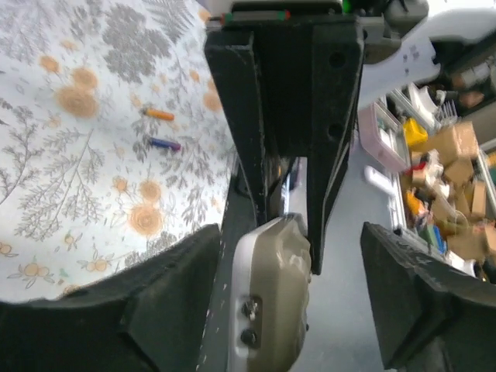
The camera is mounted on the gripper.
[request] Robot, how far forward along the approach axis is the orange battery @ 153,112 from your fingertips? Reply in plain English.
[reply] Measured along the approach axis, the fingertips are short of the orange battery @ 153,112 by 31.9 centimetres.
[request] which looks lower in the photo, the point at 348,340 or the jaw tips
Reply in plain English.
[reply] In the photo, the point at 348,340 appears lower than the jaw tips.
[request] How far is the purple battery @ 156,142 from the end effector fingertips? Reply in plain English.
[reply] The distance separating the purple battery @ 156,142 from the fingertips is 39.3 centimetres.
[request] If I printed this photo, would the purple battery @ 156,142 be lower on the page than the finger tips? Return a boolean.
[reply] False.
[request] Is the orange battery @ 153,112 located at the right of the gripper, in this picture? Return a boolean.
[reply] False
